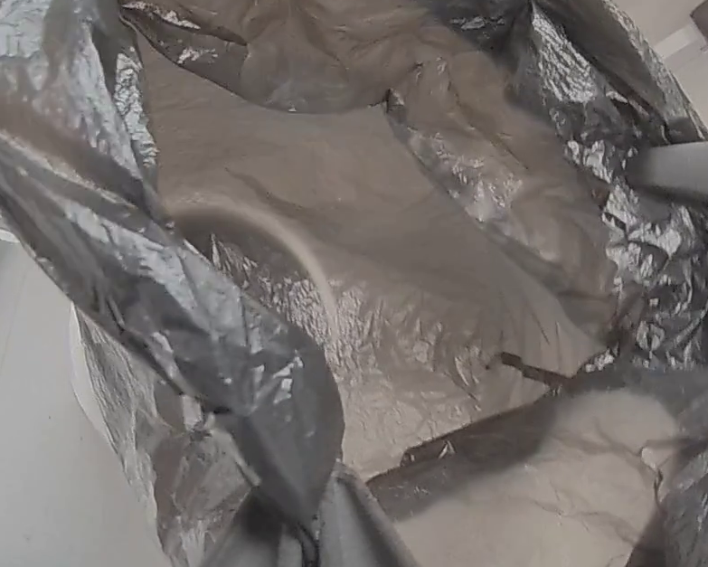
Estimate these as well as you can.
Tell me how far into the scene the point at (58,562) sits, measured from the camera. Answer in centimeters.
42

For this image, determine the depth of the point at (644,99). Answer in centimeters.
13

Tell me whether the point at (671,117) is closer to the camera than the point at (47,510).
Yes

Let me know the depth of the point at (0,367). Answer in centimeters.
43

need distance the point at (671,117) to the point at (0,367)
Answer in centimeters.
60

How far back from the lens is the point at (651,131) in centimeters?
14

